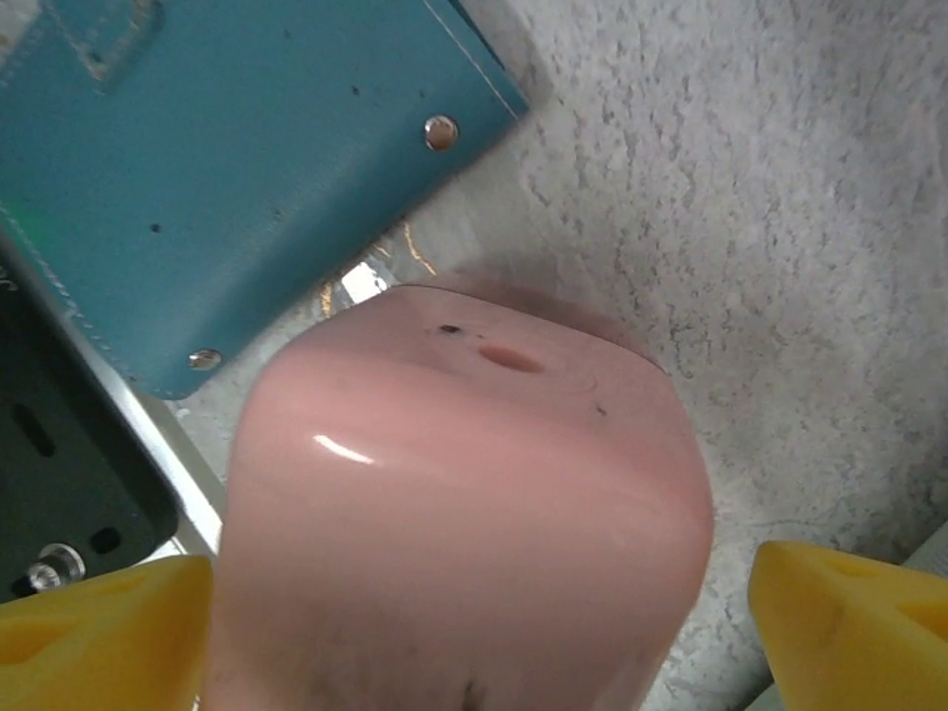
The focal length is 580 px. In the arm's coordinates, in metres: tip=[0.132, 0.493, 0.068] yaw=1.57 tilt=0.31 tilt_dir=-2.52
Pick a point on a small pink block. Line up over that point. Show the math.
Small pink block: pixel (461, 489)
Where the gripper would land: (517, 466)
Error right in the picture ≈ 0.004 m
Error up in the picture ≈ 0.029 m, ignoring height (the point only appears below the landing spot because of the viewpoint)
Picture right, in the arm's axes = (cos(yaw), sin(yaw)) = (cos(1.57), sin(1.57)) = (0.001, 1.000)
Picture up, in the arm's axes = (-sin(yaw), cos(yaw)) = (-1.000, 0.001)
Move = error right × picture right + error up × picture up = 0.004 × (0.001, 1.000) + 0.029 × (-1.000, 0.001) = (-0.029, 0.004) m
Target = tip + move = (0.132, 0.493) + (-0.029, 0.004) = (0.103, 0.497) m
Length of the move = √((-0.029)² + 0.004²) = 0.029 m
Already lined up (within 0.02 m)? 0.029 ≥ 0.02, so no
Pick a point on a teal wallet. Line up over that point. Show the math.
Teal wallet: pixel (252, 148)
Where the gripper would land: (517, 466)
Error right in the picture ≈ -0.048 m
Error up in the picture ≈ 0.072 m
Picture right, in the arm's axes = (cos(yaw), sin(yaw)) = (cos(1.57), sin(1.57)) = (0.001, 1.000)
Picture up, in the arm's axes = (-sin(yaw), cos(yaw)) = (-1.000, 0.001)
Move = error right × picture right + error up × picture up = -0.048 × (0.001, 1.000) + 0.072 × (-1.000, 0.001) = (-0.072, -0.048) m
Target = tip + move = (0.132, 0.493) + (-0.072, -0.048) = (0.060, 0.445) m
Length of the move = √((-0.072)² + (-0.048)²) = 0.087 m
Already lined up (within 0.02 m)? 0.087 ≥ 0.02, so no
